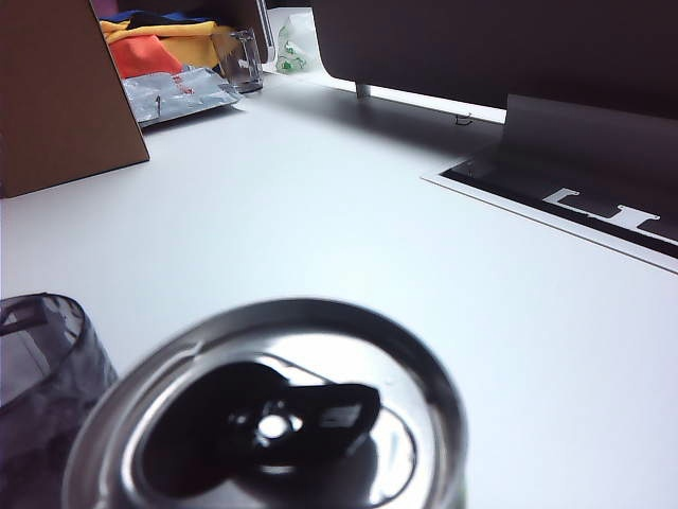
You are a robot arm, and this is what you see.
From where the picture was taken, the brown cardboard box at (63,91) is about 556 mm away.
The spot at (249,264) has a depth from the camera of 382 mm.
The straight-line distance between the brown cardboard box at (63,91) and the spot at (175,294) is 351 mm.
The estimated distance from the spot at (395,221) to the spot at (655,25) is 245 mm.
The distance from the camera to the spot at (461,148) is 518 mm.
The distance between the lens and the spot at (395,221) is 407 mm.
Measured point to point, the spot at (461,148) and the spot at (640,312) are 285 mm apart.
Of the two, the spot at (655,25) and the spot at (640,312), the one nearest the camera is the spot at (640,312).
